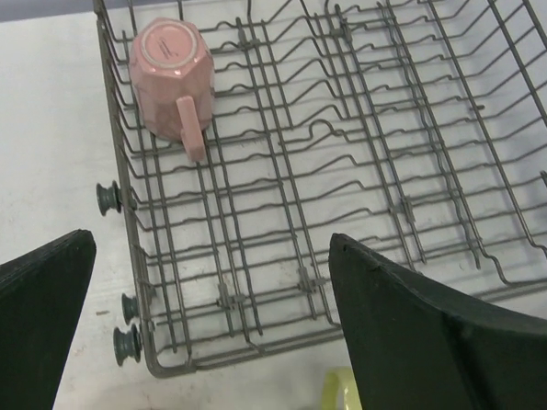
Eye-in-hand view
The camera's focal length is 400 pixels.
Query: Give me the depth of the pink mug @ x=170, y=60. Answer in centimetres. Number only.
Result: 33.4
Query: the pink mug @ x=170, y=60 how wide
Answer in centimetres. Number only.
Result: 7.1
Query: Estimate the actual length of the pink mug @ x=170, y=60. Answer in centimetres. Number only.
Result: 12.1
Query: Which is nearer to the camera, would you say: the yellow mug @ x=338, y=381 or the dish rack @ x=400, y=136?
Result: yellow mug
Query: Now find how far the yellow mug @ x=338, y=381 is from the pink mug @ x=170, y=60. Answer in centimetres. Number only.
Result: 29.0
